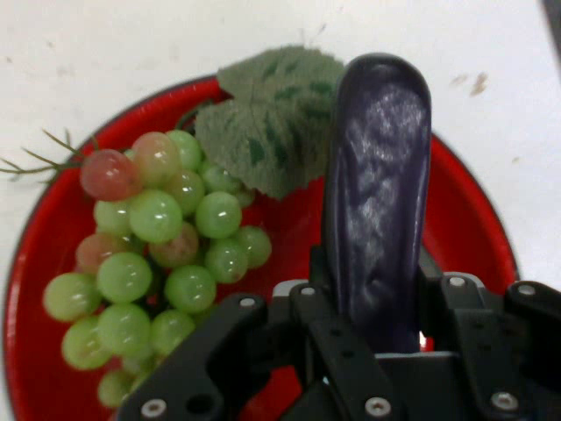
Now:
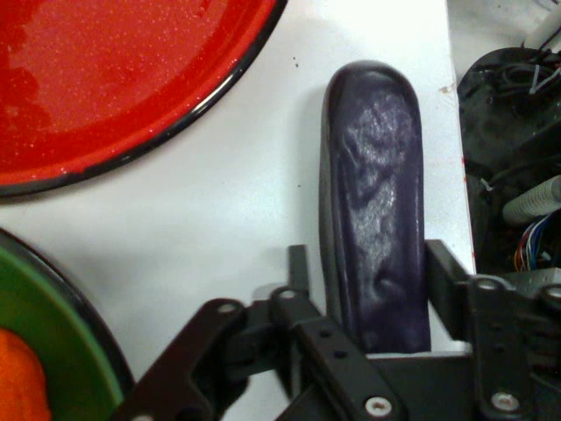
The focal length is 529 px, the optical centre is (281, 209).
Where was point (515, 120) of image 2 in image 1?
out of view
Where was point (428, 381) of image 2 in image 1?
on the gripper
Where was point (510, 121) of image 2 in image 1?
out of view
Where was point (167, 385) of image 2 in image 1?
on the gripper
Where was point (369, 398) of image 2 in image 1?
on the gripper
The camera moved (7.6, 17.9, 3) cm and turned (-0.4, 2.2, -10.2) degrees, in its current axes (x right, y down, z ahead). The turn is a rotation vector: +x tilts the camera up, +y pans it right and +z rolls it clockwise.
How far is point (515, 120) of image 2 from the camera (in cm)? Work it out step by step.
Match in image 1: out of view, so can't triangulate
Depth by eye ≈ 67.8 cm
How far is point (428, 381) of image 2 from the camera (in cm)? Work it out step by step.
Match in image 1: it moves with the camera, so can't triangulate
Depth by eye ≈ 11.0 cm
